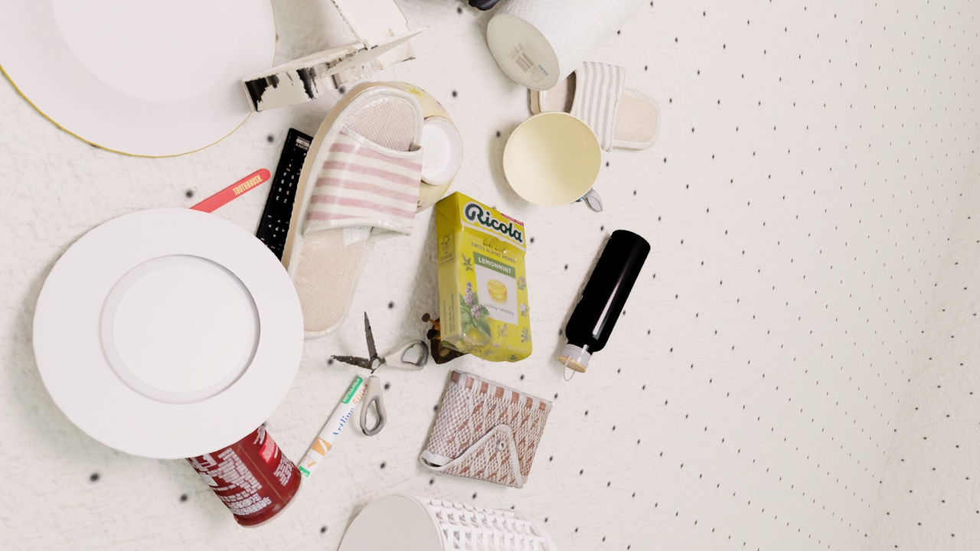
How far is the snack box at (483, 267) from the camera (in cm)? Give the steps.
Edge pixels: (480, 202), (486, 360)
Actual size across the view ≈ 18.1 cm
Apparent size = √((486 − 480)² + (360 − 202)²) = 158 px
Focal length ≈ 700 px
Distance from the camera = focal length × actual size / apparent size = 700 × 18.1 / 158 = 80.2 cm
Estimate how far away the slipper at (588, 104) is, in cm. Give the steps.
Edge pixels: (529, 89), (647, 149)
Actual size across the view ≈ 18.1 cm
Apparent size = √((647 − 529)² + (149 − 89)²) = 132 px
Distance from the camera = focal length × actual size / apparent size = 700 × 18.1 / 132 = 96.0 cm
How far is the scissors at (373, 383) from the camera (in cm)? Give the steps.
Edge pixels: (423, 341), (362, 432)
Actual size across the view ≈ 11.9 cm
Apparent size = √((423 − 362)² + (432 − 341)²) = 110 px
Distance from the camera = focal length × actual size / apparent size = 700 × 11.9 / 110 = 75.7 cm
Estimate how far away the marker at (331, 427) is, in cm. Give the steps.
Edge pixels: (363, 378), (301, 474)
Actual size across the view ≈ 12.0 cm
Apparent size = √((363 − 301)² + (474 − 378)²) = 114 px
Distance from the camera = focal length × actual size / apparent size = 700 × 12.0 / 114 = 73.7 cm
